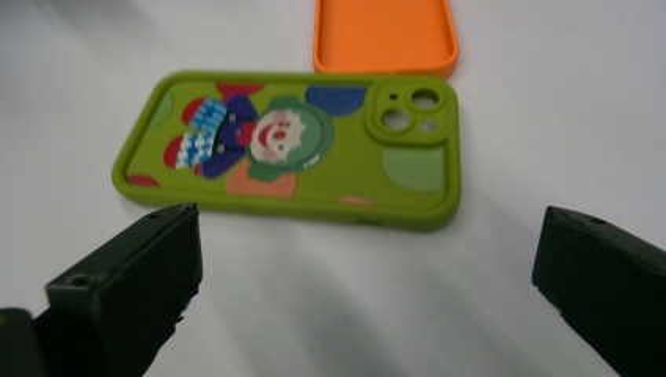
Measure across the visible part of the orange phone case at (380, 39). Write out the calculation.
Real size ≈ 7.7 cm
Endpoints: (314, 39), (456, 39)
Apparent size = 456 − 314 = 142 px
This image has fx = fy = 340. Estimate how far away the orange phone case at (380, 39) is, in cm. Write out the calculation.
Depth = focal length × real size / apparent size = 340 × 7.7 / 142 = 18.4 cm
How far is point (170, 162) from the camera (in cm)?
15.3
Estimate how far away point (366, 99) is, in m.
0.158
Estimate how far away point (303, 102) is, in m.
0.162
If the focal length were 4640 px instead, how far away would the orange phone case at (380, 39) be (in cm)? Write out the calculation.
Depth = focal length × real size / apparent size = 4640 × 7.7 / 142 = 251.6 cm
